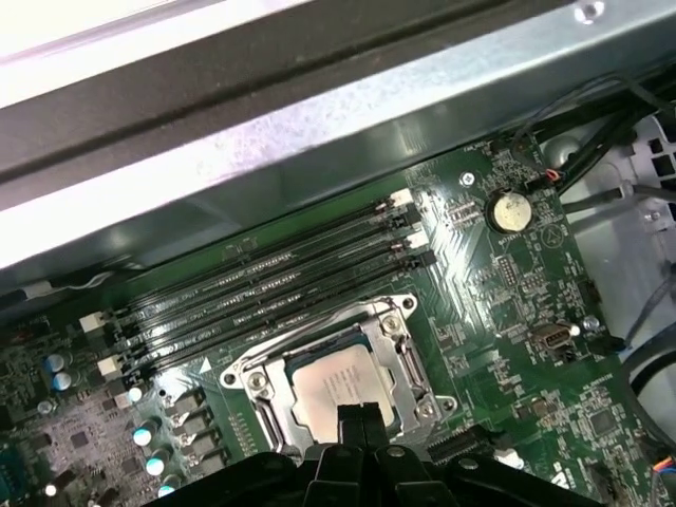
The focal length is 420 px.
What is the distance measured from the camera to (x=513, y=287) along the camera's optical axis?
21.6 cm

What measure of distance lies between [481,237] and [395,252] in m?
0.05

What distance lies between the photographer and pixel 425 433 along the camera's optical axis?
20.8cm

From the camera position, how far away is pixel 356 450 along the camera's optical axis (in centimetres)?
10.9

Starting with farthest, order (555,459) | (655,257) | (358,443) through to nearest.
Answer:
1. (655,257)
2. (555,459)
3. (358,443)

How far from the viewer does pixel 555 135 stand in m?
0.23

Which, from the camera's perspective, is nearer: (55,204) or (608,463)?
(55,204)

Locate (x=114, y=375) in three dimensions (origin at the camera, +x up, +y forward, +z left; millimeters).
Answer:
(-51, 180, 96)

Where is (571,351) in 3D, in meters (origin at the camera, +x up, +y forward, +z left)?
(-0.048, 0.212, -0.120)

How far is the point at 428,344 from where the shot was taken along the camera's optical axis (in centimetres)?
21.1

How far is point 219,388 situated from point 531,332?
160 millimetres

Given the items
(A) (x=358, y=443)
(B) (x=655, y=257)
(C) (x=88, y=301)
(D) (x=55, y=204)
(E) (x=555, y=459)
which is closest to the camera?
(D) (x=55, y=204)

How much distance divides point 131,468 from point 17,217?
18.6cm

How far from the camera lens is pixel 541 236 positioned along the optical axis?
21.7 cm

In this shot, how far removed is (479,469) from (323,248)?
0.405 feet

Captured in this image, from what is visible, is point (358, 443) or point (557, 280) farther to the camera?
point (557, 280)

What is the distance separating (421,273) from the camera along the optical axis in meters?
0.21

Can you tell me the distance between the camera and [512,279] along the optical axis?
0.22 meters

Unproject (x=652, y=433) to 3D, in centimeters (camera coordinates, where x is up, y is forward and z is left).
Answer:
(-9.1, 21.4, -16.4)

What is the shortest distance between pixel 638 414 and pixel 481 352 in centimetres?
8.8

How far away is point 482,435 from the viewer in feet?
0.68

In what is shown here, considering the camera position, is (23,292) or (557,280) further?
(557,280)

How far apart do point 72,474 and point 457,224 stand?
22.0cm
